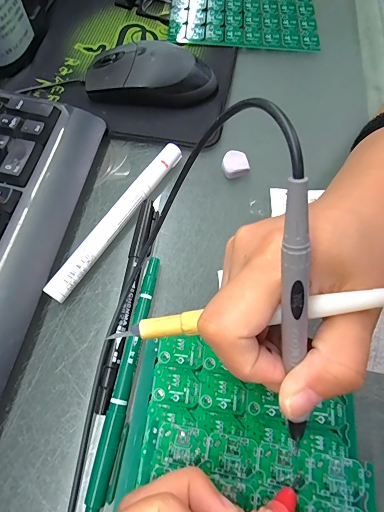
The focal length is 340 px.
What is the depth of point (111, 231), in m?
0.240
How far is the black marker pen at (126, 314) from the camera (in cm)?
22.3
